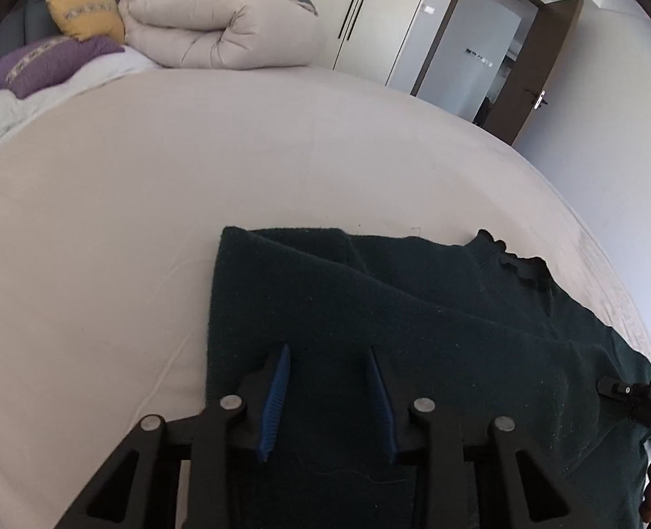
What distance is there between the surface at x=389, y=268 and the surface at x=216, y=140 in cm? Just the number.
22.4
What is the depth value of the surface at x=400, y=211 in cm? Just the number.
24.0
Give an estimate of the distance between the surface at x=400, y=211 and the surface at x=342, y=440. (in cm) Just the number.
19.7
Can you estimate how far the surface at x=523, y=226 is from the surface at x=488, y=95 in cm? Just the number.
355.3
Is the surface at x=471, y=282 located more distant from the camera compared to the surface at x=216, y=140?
Nope.
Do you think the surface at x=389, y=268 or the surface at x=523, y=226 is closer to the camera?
surface at x=389, y=268
